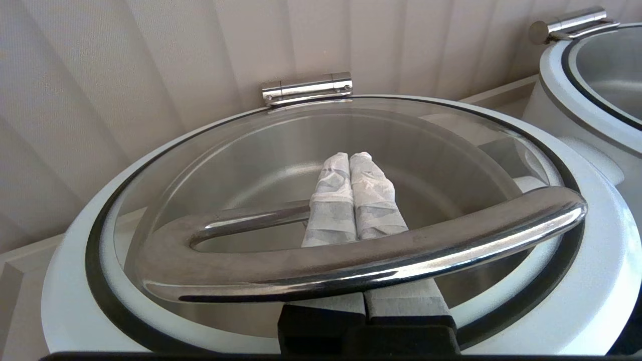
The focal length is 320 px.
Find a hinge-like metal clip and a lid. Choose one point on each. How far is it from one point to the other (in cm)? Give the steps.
Hinge-like metal clip: pixel (331, 85), depth ≈ 42.8 cm
Lid: pixel (600, 58), depth ≈ 50.8 cm
Gap across the image ≈ 43.8 cm
Depth gap = 50.8 − 42.8 = 8.0 cm
Distance = √(gap across the image² + depth gap²) = √(43.8² + 8.0²) = 44.5 cm
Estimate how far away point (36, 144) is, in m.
0.356
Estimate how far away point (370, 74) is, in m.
0.471
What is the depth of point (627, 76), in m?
0.534
